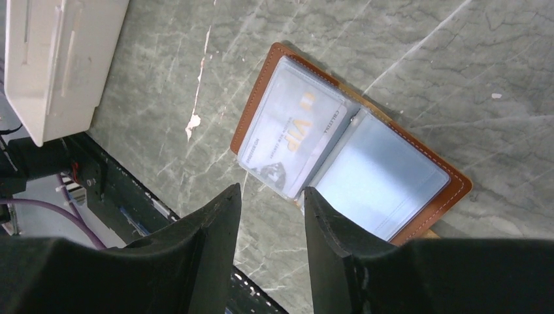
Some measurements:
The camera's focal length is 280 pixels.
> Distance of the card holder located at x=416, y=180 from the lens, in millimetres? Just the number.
164
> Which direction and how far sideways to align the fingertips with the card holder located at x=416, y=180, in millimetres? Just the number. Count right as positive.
84
